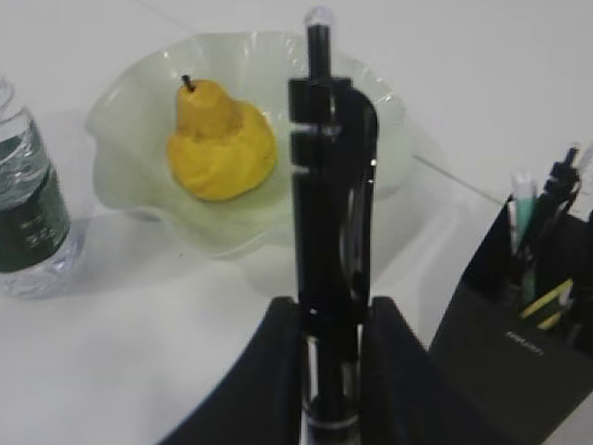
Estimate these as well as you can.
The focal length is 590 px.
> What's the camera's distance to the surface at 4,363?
Maybe 352 mm.
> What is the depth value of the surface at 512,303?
About 307 mm from the camera.
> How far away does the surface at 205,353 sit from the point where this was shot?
It's about 358 mm away.
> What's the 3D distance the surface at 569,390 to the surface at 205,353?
My estimate is 199 mm.
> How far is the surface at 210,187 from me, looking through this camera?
Depth: 400 mm.
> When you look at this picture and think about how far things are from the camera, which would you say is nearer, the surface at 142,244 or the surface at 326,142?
That's the surface at 326,142.
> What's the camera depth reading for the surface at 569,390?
Depth: 271 mm.
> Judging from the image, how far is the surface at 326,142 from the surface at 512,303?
roughly 241 mm
